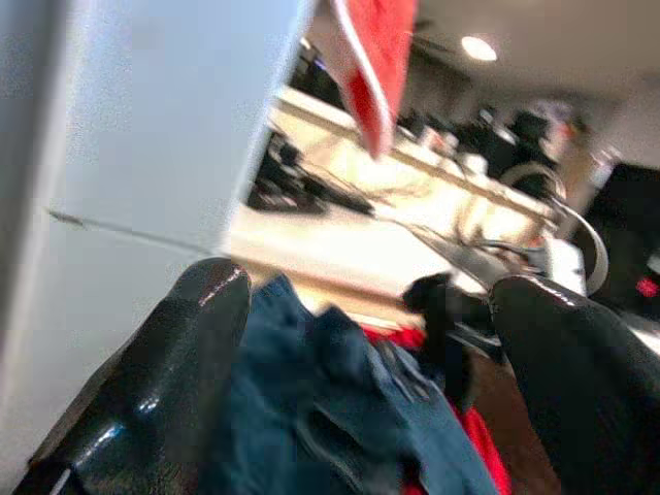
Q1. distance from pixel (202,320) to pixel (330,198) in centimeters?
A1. 101.5 cm

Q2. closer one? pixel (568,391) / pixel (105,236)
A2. pixel (568,391)

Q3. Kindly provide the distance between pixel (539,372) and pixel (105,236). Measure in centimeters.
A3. 33.4 cm

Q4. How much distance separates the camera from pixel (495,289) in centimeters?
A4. 10.6 cm

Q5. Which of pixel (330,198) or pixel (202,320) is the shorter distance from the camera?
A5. pixel (202,320)

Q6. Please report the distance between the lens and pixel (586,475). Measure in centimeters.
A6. 6.9 cm

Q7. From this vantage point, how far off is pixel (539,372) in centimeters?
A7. 8.3 cm

